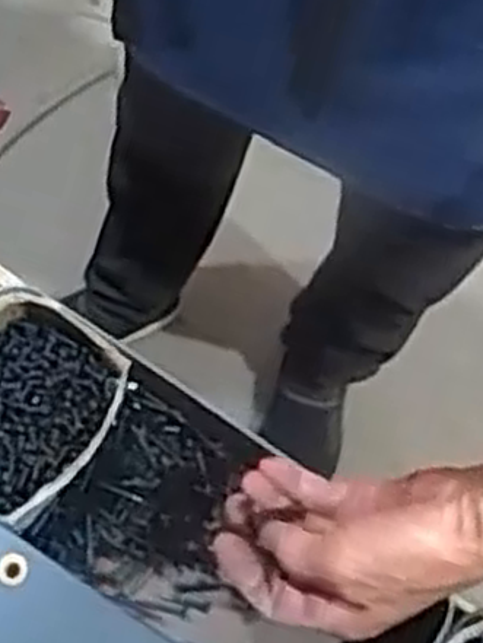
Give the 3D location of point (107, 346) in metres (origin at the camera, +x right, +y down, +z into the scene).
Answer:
(-0.079, 0.014, 0.658)

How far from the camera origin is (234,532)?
60.1cm

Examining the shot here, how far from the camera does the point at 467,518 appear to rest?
1.764 ft

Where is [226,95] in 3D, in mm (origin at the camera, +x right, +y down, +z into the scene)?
(-9, -144, 708)

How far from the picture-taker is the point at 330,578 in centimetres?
54.2

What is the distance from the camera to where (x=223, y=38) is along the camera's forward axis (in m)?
0.69

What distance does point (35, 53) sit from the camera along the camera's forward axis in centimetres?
147.1

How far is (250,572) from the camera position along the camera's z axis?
594mm

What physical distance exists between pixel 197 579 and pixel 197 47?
0.33m

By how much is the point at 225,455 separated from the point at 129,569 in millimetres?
88

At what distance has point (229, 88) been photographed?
27.74 inches

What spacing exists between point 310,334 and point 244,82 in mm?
502

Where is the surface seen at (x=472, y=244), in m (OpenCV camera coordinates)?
(0.172, -0.060, 0.870)

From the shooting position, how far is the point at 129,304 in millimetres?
1266

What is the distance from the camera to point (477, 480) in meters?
0.55

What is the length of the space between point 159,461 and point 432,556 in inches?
8.06
